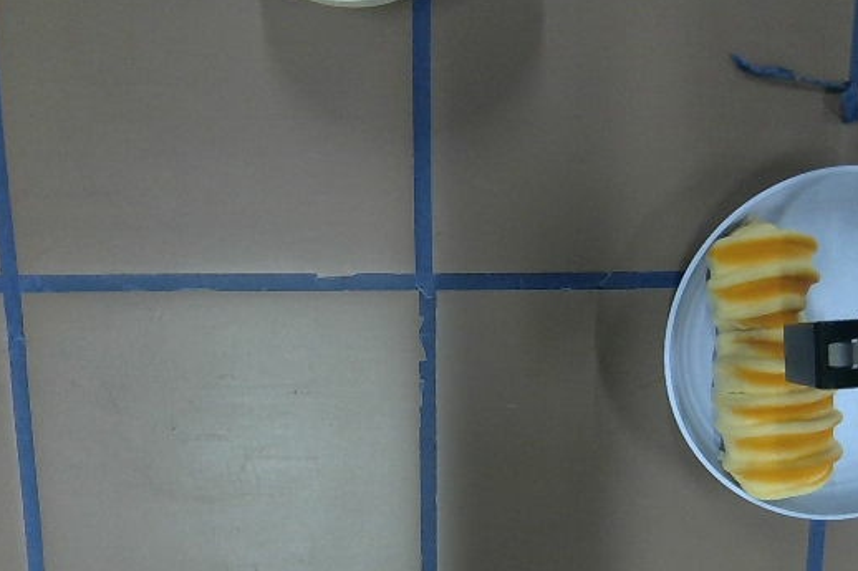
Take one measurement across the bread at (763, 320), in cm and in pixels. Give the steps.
True span ≈ 15.1 cm
Opposite edges: (750, 224), (789, 496)
Span in the image = √((789 − 750)² + (496 − 224)²) = 275 px
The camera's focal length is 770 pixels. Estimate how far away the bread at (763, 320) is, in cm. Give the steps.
Depth = focal length × true span ÷ span in the image = 770 × 15.1 ÷ 275 = 42.3 cm
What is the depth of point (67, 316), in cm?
44.7
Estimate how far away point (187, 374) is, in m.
0.454
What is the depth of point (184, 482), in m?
0.465
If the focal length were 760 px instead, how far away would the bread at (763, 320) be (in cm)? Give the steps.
Depth = focal length × true span ÷ span in the image = 760 × 15.1 ÷ 275 = 41.7 cm
